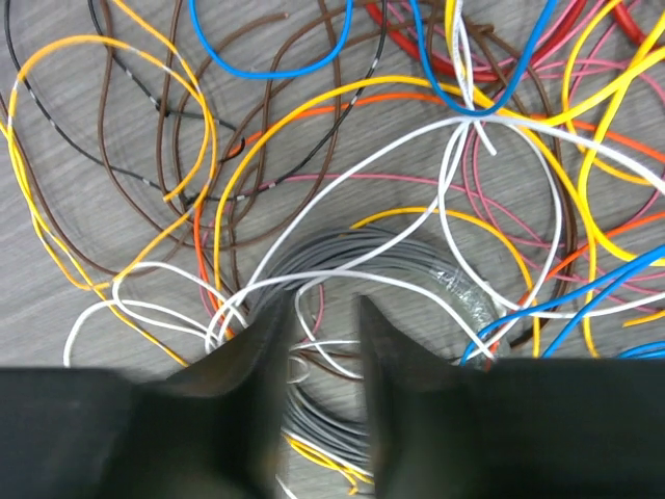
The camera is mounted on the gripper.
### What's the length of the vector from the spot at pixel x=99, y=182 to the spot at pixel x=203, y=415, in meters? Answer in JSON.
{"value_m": 0.166}

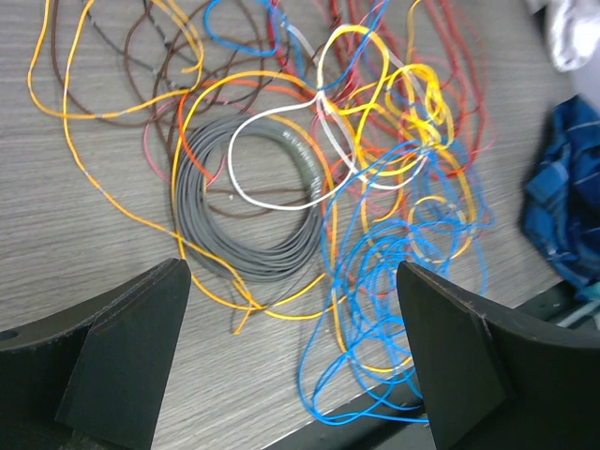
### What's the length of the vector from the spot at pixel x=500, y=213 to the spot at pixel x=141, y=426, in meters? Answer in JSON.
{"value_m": 0.421}

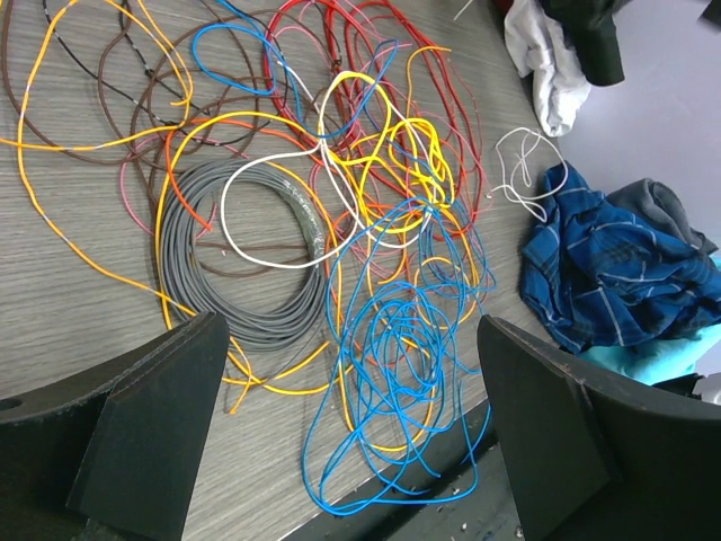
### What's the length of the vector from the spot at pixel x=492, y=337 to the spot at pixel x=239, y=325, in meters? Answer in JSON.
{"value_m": 0.167}

